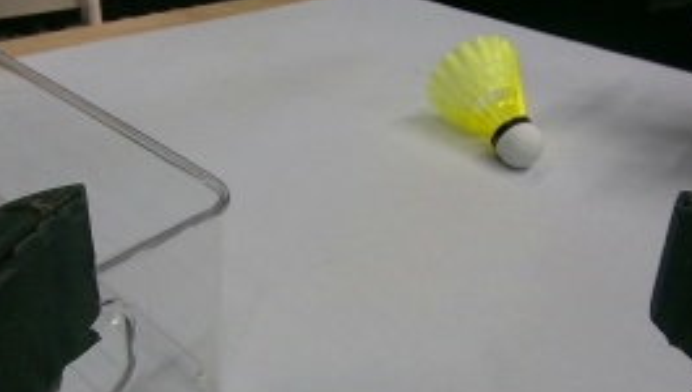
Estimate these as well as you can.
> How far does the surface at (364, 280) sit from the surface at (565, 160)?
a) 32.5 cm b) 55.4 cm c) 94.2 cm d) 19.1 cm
d
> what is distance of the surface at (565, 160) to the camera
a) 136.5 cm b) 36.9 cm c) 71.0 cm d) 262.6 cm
b
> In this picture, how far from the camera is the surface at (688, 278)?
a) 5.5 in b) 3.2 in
b
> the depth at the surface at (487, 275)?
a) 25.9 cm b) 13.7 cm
a
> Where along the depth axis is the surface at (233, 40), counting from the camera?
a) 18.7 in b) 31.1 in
a
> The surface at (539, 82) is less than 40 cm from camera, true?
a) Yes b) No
b
